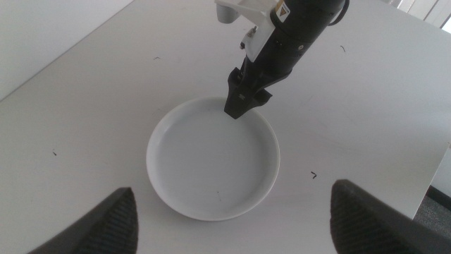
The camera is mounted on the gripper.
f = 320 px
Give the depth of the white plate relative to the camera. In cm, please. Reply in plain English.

Along the camera's viewing axis, the white plate is 47.6 cm out.

